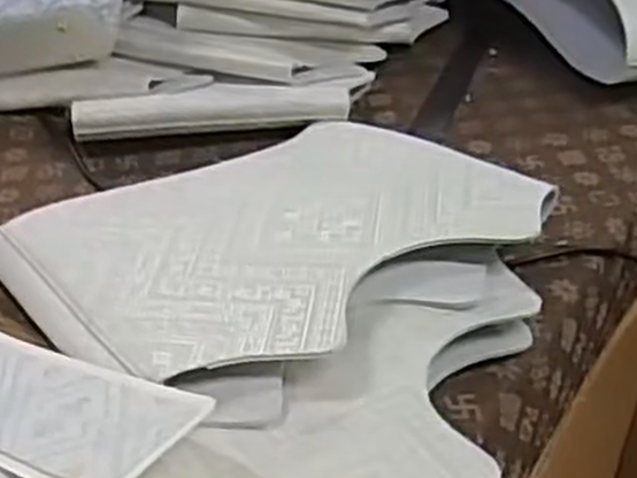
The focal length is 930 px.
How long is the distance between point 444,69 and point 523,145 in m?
0.15

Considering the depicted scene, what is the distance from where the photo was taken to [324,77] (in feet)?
2.82

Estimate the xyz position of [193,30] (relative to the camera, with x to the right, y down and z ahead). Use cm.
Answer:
(-12.4, -20.4, 92.0)

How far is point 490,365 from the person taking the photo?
1.880 ft

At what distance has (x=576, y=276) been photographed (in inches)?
25.59

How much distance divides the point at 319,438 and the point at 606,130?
1.468 ft

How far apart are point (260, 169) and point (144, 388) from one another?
24.9 centimetres

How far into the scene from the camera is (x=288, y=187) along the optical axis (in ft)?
2.17

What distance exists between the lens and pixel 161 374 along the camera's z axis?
1.652 feet

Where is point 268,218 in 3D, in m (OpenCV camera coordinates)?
(-0.035, -0.013, 0.632)

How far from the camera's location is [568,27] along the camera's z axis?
888 millimetres

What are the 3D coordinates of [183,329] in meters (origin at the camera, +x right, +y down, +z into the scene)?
(-0.080, 0.054, 0.539)

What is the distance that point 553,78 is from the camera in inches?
34.62

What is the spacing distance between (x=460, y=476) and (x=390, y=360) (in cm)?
10.2

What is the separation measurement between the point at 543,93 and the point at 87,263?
1.505 feet

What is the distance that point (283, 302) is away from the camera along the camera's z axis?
1.822ft

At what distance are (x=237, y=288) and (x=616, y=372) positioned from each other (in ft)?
2.34

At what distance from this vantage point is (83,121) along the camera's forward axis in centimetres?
76.3
